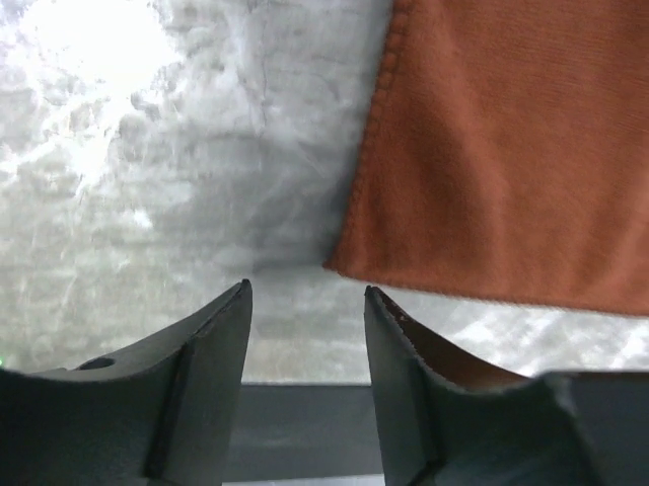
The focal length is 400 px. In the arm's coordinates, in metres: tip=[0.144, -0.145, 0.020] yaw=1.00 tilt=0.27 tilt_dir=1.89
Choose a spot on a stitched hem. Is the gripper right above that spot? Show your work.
Stitched hem: pixel (379, 95)
Where the gripper would land: (302, 265)
Error right in the image ≈ 0.024 m
Error up in the image ≈ 0.069 m
Image right, in the arm's axes = (cos(yaw), sin(yaw)) = (cos(1.00), sin(1.00)) = (0.540, 0.841)
Image up, in the arm's axes = (-sin(yaw), cos(yaw)) = (-0.841, 0.540)
Move = error right × image right + error up × image up = 0.024 × (0.540, 0.841) + 0.069 × (-0.841, 0.540) = (-0.045, 0.057) m
New position = tip + move = (0.144, -0.145) + (-0.045, 0.057) = (0.099, -0.088) m
Length of the move = √((-0.045)² + 0.057²) = 0.073 m
Lined up (within 0.02 m)? 0.073 ≥ 0.02, so no
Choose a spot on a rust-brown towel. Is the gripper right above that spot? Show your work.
Rust-brown towel: pixel (501, 189)
Where the gripper would land: (302, 265)
Error right in the image ≈ 0.072 m
Error up in the image ≈ 0.034 m
Image right, in the arm's axes = (cos(yaw), sin(yaw)) = (cos(1.00), sin(1.00)) = (0.540, 0.841)
Image up, in the arm's axes = (-sin(yaw), cos(yaw)) = (-0.841, 0.540)
Move = error right × image right + error up × image up = 0.072 × (0.540, 0.841) + 0.034 × (-0.841, 0.540) = (0.010, 0.079) m
New position = tip + move = (0.144, -0.145) + (0.010, 0.079) = (0.154, -0.066) m
Length of the move = √(0.010² + 0.079²) = 0.080 m
Lined up (within 0.02 m)? 0.080 ≥ 0.02, so no
